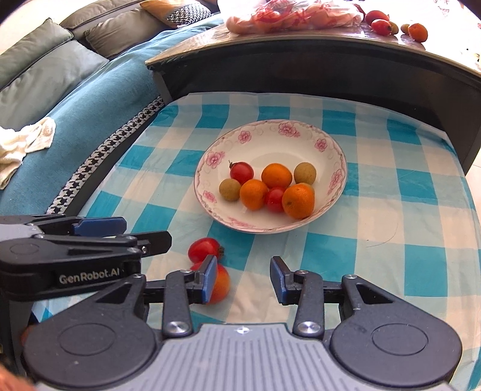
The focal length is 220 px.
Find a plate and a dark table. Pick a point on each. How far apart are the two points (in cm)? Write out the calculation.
Plate: at (264, 141), depth ≈ 30.9 cm
Dark table: at (300, 59), depth ≈ 27.2 cm
Gap across the image ≈ 13.9 cm
Depth gap = 30.9 − 27.2 = 3.7 cm
Total distance = √(gap across the image² + depth gap²) = √(13.9² + 3.7²) = 14.4 cm
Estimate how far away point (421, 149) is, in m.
0.246
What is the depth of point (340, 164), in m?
0.236
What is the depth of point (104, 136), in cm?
33.2
